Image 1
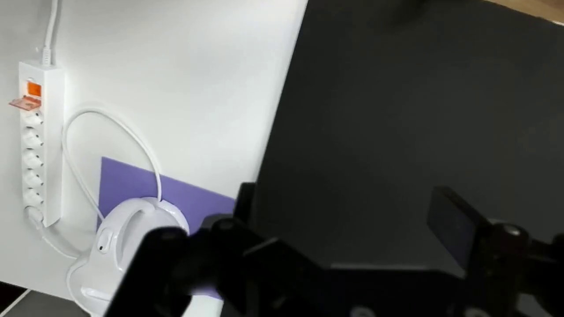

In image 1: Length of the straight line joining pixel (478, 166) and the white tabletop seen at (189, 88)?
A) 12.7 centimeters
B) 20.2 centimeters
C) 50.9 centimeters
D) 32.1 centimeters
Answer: C)
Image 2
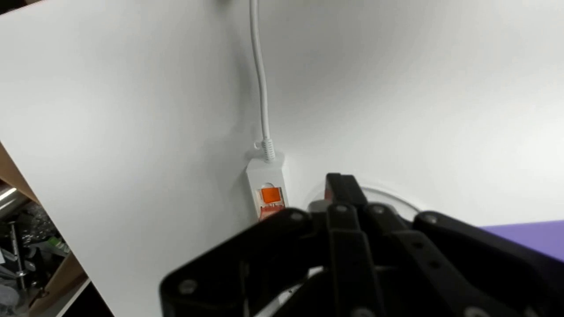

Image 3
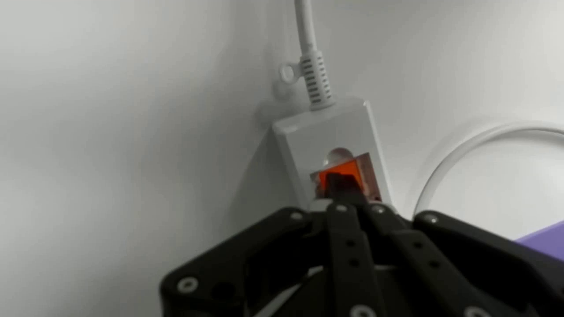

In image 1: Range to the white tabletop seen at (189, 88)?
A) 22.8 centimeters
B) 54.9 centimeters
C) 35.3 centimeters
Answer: B)
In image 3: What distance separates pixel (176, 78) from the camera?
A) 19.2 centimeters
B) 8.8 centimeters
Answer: A)
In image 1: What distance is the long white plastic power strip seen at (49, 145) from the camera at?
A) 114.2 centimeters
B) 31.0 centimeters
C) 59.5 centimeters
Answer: C)
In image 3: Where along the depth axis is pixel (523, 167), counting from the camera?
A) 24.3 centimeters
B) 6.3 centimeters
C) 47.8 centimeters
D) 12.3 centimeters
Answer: A)
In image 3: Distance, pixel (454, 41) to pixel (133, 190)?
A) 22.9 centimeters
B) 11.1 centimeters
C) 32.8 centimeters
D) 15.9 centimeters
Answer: A)
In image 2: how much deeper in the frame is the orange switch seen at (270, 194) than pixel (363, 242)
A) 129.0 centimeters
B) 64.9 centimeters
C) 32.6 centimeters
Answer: C)
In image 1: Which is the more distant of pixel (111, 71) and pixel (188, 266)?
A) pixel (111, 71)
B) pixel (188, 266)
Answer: A)
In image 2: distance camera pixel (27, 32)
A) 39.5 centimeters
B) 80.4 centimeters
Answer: A)
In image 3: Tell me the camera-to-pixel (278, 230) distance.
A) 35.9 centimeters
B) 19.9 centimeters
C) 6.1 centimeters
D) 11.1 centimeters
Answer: D)
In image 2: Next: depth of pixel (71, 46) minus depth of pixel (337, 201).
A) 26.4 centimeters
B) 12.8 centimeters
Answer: A)
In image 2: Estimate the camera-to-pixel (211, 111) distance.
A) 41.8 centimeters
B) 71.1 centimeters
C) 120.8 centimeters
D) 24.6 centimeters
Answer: A)
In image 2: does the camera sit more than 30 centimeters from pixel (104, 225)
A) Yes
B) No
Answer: A)
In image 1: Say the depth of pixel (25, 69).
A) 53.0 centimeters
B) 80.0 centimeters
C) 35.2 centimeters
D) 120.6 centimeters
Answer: A)
